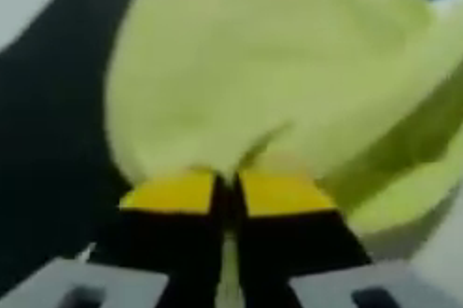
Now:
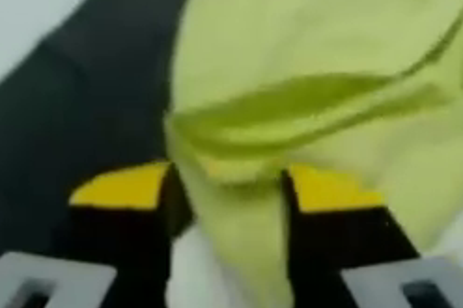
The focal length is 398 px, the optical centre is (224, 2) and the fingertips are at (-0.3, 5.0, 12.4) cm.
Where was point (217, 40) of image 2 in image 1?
[151, 54]
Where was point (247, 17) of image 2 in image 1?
[179, 32]
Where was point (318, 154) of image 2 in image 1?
[267, 157]
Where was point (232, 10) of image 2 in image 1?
[166, 26]
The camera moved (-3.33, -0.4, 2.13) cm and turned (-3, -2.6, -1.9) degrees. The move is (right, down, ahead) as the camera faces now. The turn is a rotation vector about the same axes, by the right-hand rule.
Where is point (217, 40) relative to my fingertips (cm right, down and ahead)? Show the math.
Same point in image 1: (151, 54)
Lens distortion: small
Corrected for the turn = (151, 54) rotated by (3, 2.6, 1.9) degrees = (169, 31)
Shift in x = 169 - 217 = -48 px
Pixels from centre = 169 - 224 = -55 px
Depth = (focal length × move right - pixels from centre × move ahead) / shift = (398 × (-3.33) - (-55) × 2.13) / (-48) = (-1325.34 - (-117.15)) / (-48) = -1208.19 / (-48) = 25.2 cm
Right of the camera = (x - centre x) × depth / focal length = (217 - 224) × 25.2 / 398 = -0.4 cm
Down from the camera = (y - centre y) × depth / focal length = (40 - 2) × 25.2 / 398 = 2.4 cm
Offset = (right, down, depth) - fingertips = (-0.4, 2.4, 25.2) - (-0.3, 5.0, 12.4) = (-0.1, -2.6, 12.8) cm
Would closing now pinch that exact spot? no
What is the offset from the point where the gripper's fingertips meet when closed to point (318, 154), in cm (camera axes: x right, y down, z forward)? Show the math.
Same point in image 1: (267, 157)
Lens distortion: too large to triangulate
Depth ≈ 19.3 cm
Right of the camera ≈ 4.9 cm
Down from the camera ≈ 7.9 cm
Offset = (right, down, depth) - fingertips = (4.9, 7.9, 19.3) - (-0.3, 5.0, 12.4) = (5.2, 2.9, 6.9) cm
Would closing now pinch that exact spot? no
